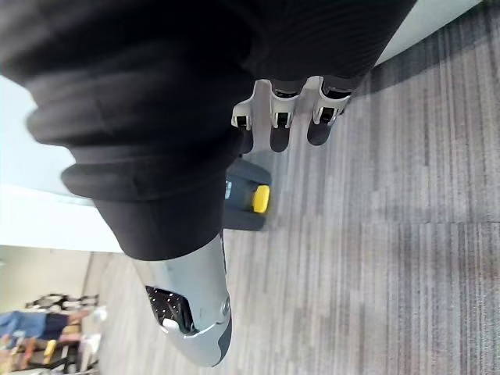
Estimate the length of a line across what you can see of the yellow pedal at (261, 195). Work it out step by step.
Actual size ≈ 11.8 cm
Edges: (261, 185), (261, 212)
Size in pixels = 212 - 185 = 27 px
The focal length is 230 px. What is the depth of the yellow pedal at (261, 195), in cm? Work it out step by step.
Distance from the camera = focal length × actual size / size in pixels = 230 × 11.8 / 27 = 100.5 cm
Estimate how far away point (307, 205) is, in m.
0.832
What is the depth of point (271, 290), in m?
0.894
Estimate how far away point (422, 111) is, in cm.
59.7
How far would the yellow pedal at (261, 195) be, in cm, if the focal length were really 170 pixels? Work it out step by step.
Distance from the camera = focal length × actual size / size in pixels = 170 × 11.8 / 27 = 74.3 cm
